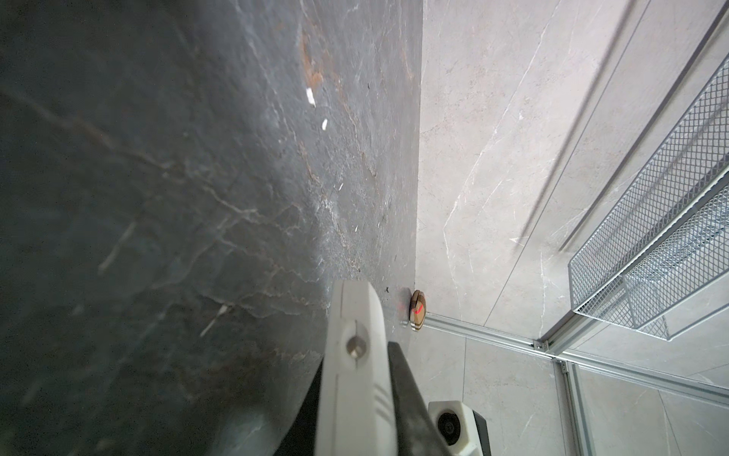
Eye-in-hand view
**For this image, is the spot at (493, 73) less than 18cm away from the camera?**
No

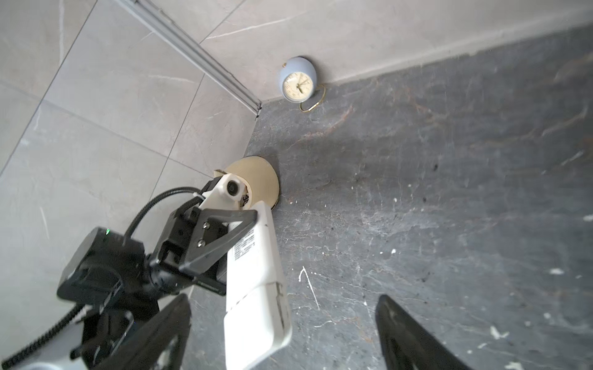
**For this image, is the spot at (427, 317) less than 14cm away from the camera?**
No

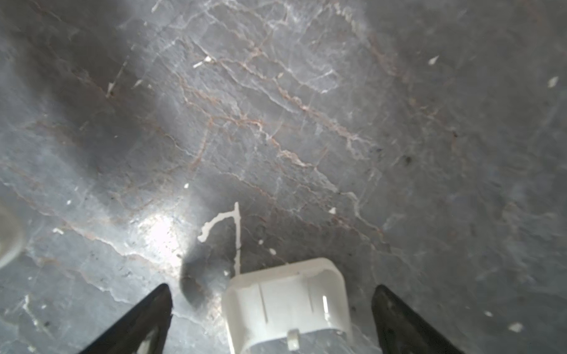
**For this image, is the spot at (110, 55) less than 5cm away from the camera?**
No

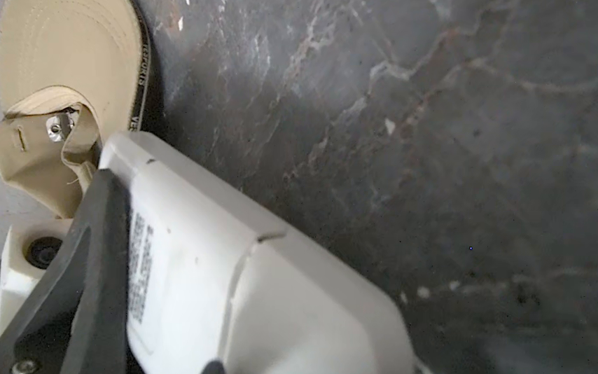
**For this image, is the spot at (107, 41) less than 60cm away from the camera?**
Yes

